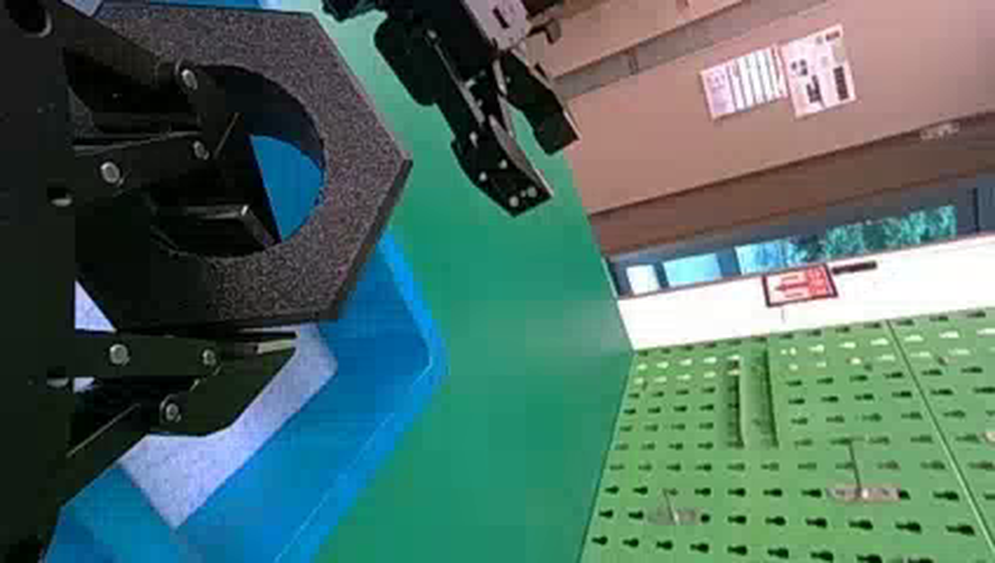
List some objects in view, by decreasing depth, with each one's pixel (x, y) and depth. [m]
- white paper notice: [756, 78]; 2.077 m
- white paper notice: [820, 76]; 1.985 m
- red sign: [815, 282]; 1.360 m
- green pegboard: [871, 442]; 0.754 m
- white foam sheet: [177, 475]; 0.306 m
- blue plastic bin: [289, 496]; 0.298 m

